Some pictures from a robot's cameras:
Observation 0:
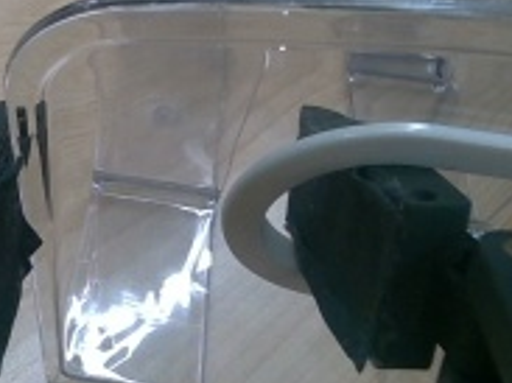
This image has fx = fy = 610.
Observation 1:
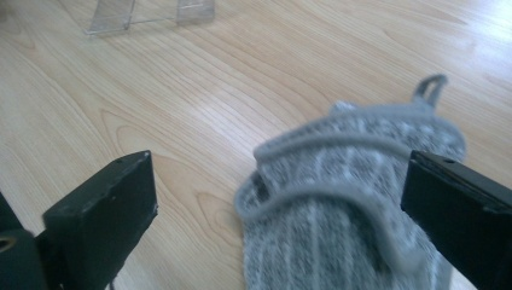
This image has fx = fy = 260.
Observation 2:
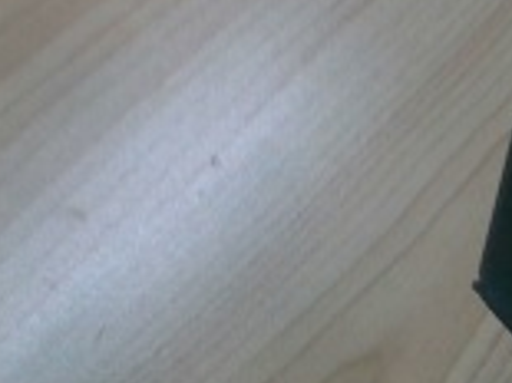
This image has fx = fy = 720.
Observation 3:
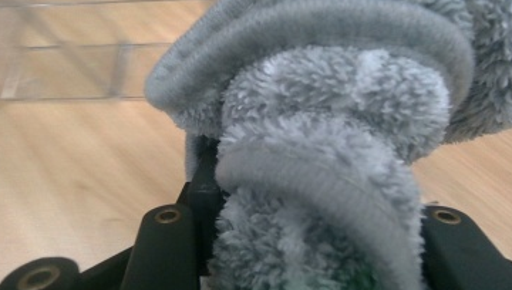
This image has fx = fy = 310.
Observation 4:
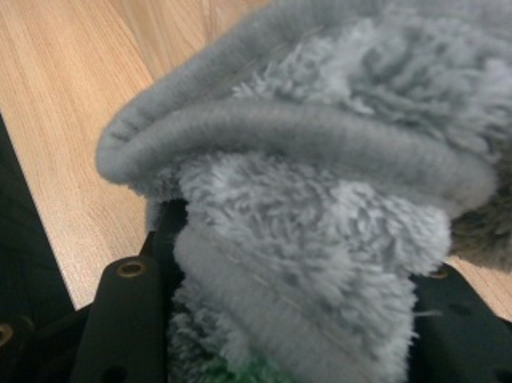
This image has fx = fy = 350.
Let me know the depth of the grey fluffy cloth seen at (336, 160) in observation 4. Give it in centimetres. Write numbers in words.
six centimetres
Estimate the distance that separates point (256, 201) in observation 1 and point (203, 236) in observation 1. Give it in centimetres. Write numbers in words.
five centimetres
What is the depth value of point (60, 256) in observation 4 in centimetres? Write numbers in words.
sixteen centimetres
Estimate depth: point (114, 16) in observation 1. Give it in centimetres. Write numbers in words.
thirty centimetres
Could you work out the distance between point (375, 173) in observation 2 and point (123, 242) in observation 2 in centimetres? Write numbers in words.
six centimetres
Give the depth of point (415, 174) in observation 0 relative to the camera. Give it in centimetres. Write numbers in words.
nine centimetres
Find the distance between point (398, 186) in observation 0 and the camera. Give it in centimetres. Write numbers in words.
nine centimetres
